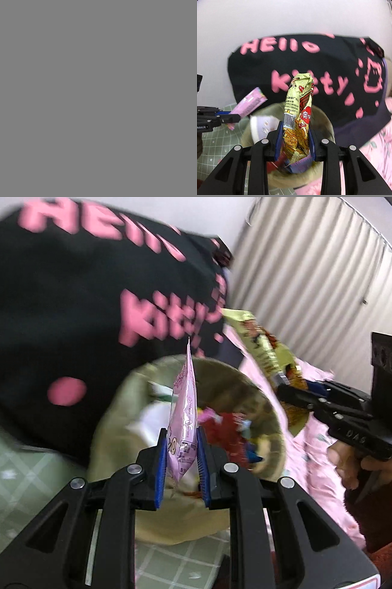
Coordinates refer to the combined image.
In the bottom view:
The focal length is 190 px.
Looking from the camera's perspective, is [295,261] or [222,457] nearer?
[222,457]

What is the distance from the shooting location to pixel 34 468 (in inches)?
5.65

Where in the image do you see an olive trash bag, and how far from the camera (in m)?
(123, 438), 0.167 m

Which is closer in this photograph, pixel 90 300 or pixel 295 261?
pixel 90 300

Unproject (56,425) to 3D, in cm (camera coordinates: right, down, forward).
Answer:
(-15.8, 3.9, 16.5)

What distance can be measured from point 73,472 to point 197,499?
16.5 centimetres

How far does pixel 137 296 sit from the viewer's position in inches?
7.88

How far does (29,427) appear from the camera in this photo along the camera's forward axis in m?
0.138

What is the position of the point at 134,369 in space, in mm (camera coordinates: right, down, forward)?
(-85, -32, 245)

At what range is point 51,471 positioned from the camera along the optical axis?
0.158 m

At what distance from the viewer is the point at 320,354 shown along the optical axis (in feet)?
5.583

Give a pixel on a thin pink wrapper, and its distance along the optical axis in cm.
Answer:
(185, 420), 11.6 cm

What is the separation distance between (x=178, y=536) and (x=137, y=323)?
27.3 centimetres

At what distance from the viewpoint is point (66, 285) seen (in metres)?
0.121

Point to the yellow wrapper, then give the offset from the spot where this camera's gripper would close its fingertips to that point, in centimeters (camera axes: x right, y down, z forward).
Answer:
(258, 342), offset (7.7, -8.5, 5.0)

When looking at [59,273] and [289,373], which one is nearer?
[59,273]

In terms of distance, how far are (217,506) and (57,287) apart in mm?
205

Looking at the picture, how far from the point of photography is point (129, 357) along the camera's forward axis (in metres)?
0.226

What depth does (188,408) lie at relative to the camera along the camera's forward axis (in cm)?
12.2

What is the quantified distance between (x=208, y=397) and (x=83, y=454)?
222 mm
